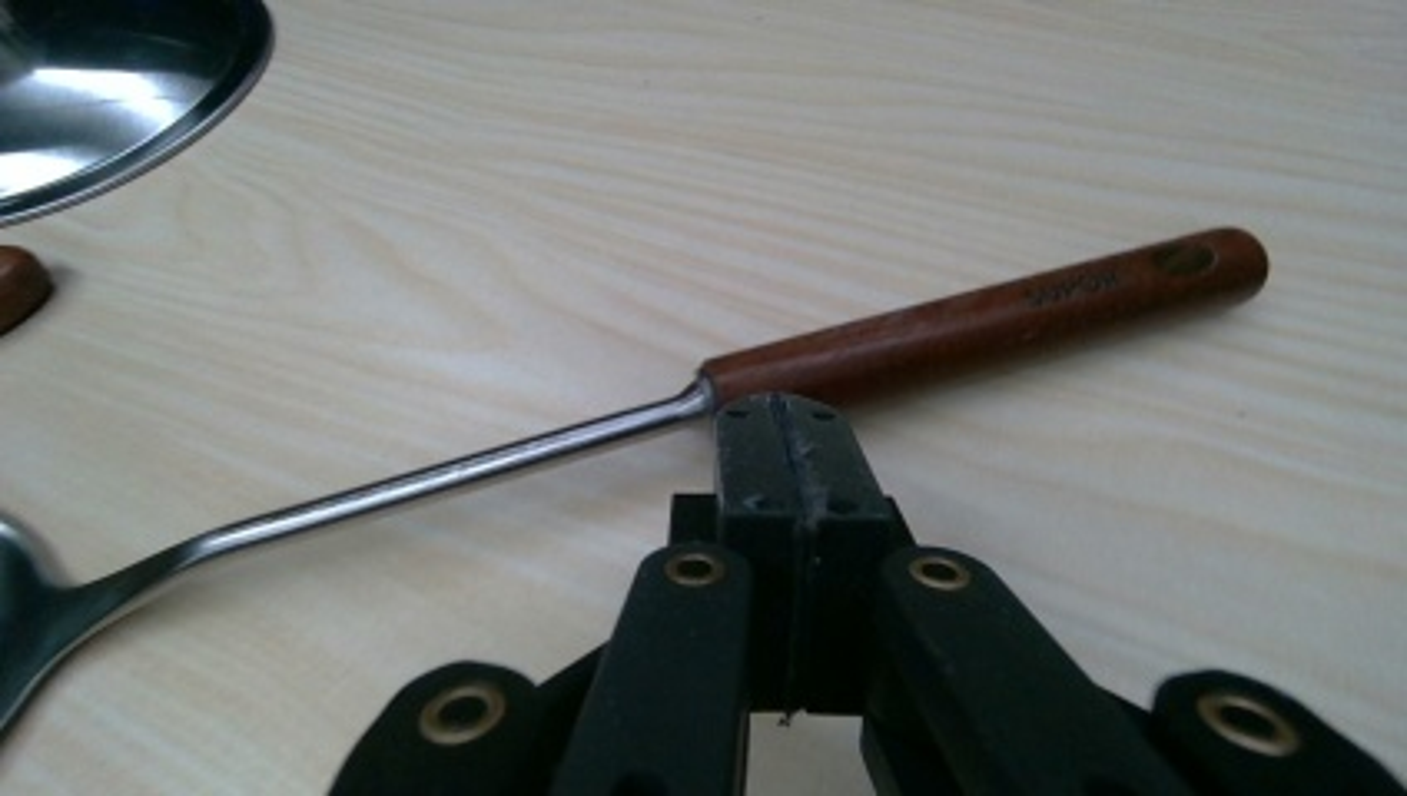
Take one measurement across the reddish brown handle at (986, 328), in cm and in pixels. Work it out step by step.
Actual size ~ 1.4 cm
Edge pixels: (978, 293), (995, 360)
Size in the image = sqrt((995 - 978)**2 + (360 - 293)**2) = 69 px
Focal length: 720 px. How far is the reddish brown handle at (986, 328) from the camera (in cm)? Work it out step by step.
Distance from the camera = focal length * actual size / size in the image = 720 * 1.4 / 69 = 14.6 cm
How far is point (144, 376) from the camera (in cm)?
17.0
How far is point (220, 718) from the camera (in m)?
0.13
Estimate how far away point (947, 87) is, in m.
0.21
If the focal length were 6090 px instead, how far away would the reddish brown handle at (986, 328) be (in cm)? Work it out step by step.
Distance from the camera = focal length * actual size / size in the image = 6090 * 1.4 / 69 = 123.6 cm
